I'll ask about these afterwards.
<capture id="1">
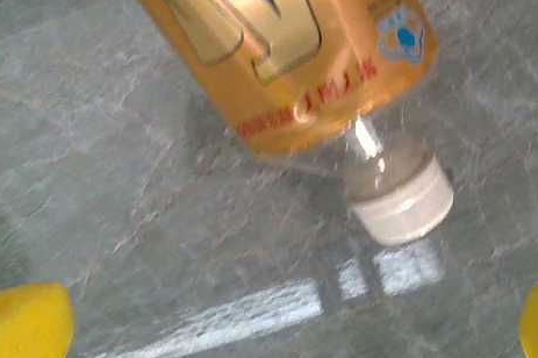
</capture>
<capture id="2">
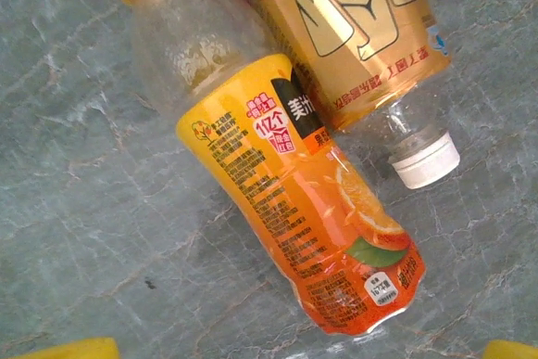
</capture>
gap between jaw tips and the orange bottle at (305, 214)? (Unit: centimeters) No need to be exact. 7
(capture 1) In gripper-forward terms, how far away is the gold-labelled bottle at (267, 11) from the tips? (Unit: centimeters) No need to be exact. 4
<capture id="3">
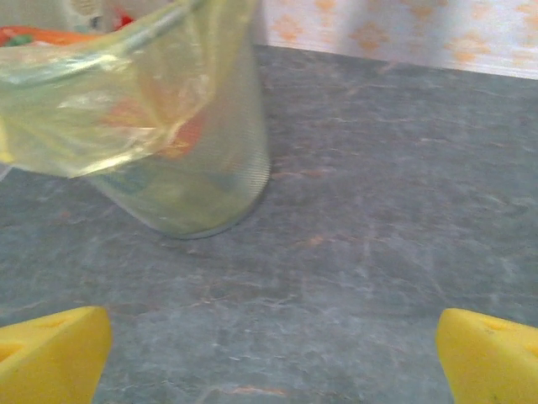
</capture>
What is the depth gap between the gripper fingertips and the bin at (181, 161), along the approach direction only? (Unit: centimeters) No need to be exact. 20
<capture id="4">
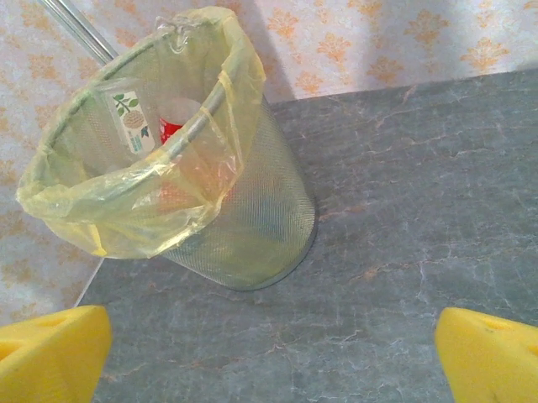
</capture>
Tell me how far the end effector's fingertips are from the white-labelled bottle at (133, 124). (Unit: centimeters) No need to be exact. 37
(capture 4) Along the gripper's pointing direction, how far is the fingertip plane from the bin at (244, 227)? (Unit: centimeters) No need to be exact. 23
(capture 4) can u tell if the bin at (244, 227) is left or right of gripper left
